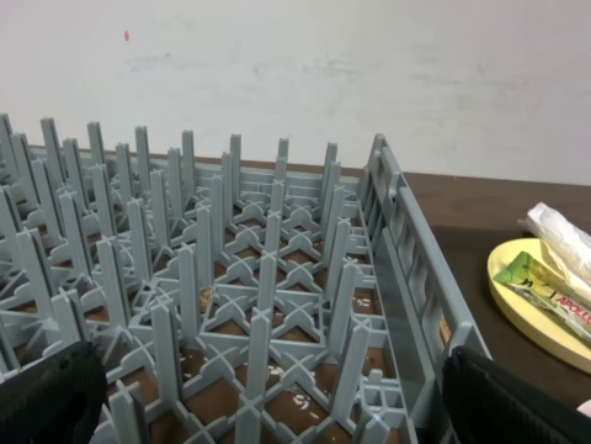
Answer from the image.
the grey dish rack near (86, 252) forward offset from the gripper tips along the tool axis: 22 cm.
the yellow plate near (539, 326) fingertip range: 33 cm.
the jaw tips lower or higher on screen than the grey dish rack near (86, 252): Lower.
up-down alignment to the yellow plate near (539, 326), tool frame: Down 15 cm.
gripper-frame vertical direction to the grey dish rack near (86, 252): Down.
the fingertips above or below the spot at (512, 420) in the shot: Above.
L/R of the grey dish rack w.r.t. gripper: Left.
